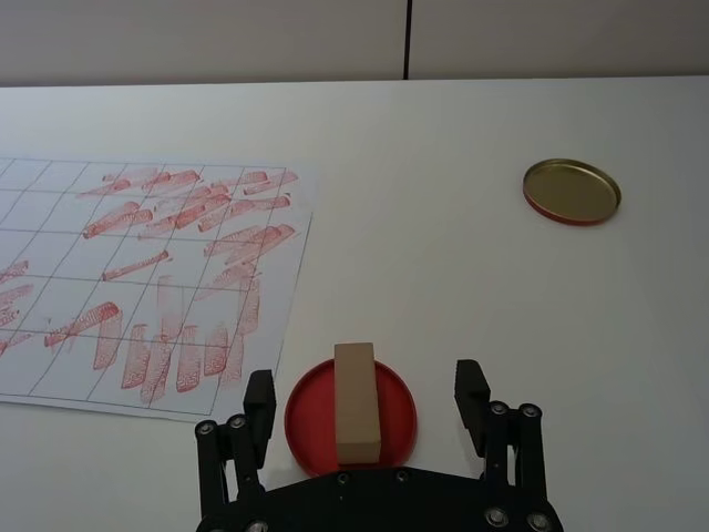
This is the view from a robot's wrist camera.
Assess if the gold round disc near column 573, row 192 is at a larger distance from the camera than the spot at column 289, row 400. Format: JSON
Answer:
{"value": true}
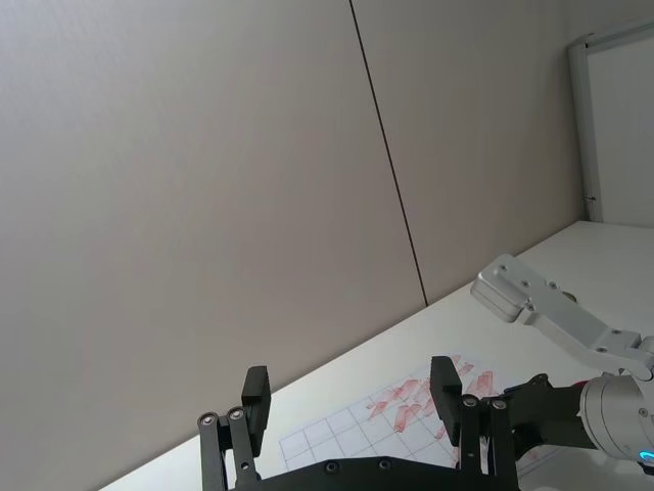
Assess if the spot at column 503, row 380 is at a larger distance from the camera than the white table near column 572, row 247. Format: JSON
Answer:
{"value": false}
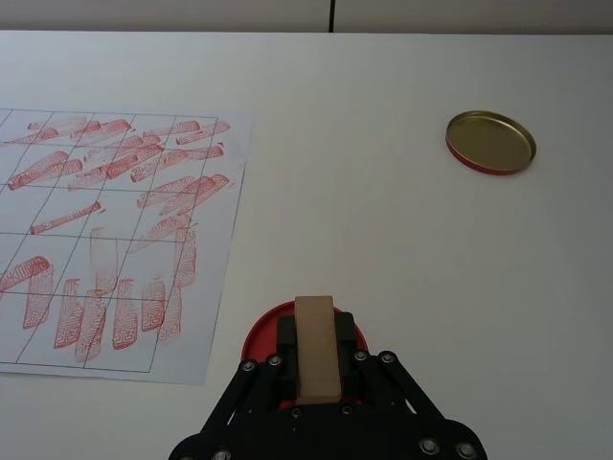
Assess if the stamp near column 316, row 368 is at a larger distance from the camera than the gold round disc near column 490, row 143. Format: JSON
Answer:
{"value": false}
